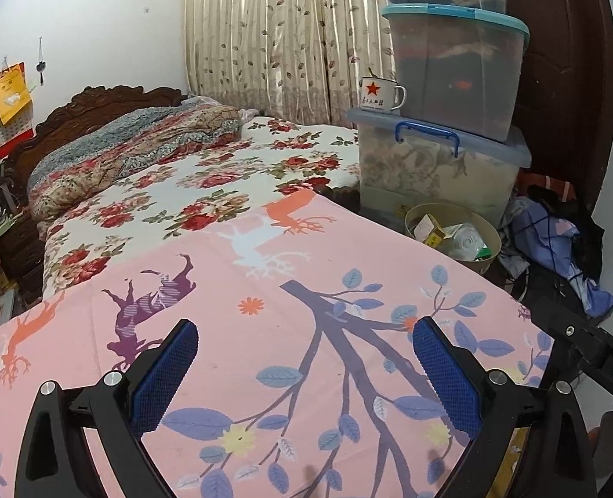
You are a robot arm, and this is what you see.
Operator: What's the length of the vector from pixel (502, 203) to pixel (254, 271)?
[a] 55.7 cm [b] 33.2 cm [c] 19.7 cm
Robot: a
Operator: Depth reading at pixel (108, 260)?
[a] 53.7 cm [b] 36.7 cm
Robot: a
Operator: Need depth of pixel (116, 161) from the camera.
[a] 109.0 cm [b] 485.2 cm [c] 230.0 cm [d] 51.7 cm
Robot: a
